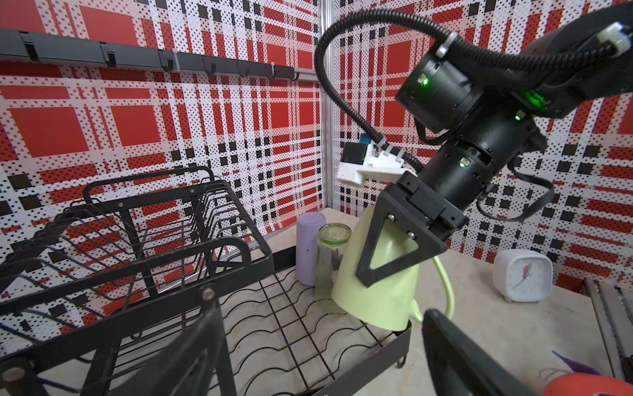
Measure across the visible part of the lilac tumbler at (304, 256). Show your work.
Real size ≈ 14.7 cm
Opposite edges: (300, 282), (313, 212)
Apparent size = √((313 - 300)² + (282 - 212)²) = 71 px
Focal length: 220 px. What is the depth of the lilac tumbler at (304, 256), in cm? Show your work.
Distance from the camera = focal length × real size / apparent size = 220 × 14.7 / 71 = 45.5 cm
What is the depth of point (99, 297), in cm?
46.6
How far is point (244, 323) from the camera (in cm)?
40.6
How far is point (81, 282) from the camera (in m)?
0.13
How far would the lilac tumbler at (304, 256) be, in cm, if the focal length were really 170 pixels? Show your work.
Distance from the camera = focal length × real size / apparent size = 170 × 14.7 / 71 = 35.2 cm
